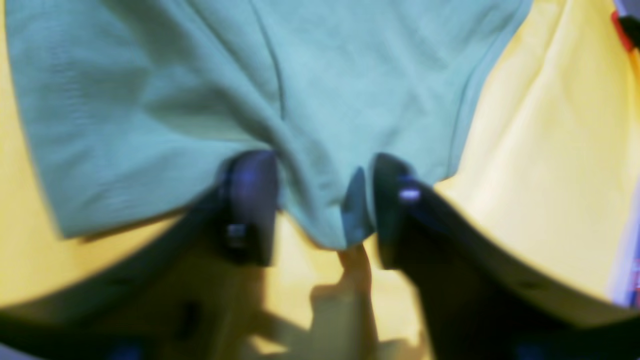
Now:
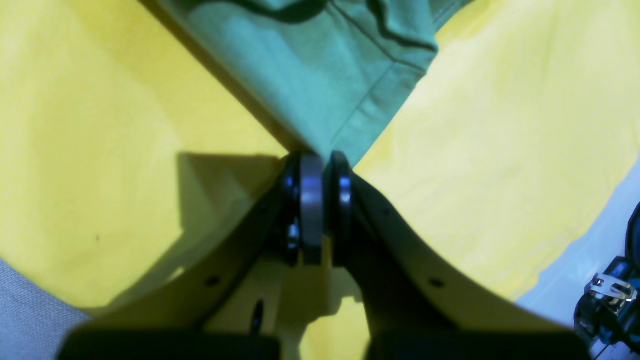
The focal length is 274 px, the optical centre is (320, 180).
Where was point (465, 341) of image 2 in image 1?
on the gripper
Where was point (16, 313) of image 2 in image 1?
out of view
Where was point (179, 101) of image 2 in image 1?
out of view
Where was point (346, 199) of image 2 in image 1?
moved
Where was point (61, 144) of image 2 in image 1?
out of view
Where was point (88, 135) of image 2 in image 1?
out of view
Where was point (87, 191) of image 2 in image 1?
out of view
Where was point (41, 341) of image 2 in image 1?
out of view
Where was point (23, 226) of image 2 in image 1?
out of view
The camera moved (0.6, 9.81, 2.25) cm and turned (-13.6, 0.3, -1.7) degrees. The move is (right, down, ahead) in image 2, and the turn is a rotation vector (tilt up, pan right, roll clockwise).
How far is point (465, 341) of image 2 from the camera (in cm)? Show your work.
In image 1: it moves with the camera, so can't triangulate
Depth by eye ≈ 3.7 cm
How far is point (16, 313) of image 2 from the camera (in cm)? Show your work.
In image 1: out of view, so can't triangulate
Depth by eye ≈ 10.4 cm
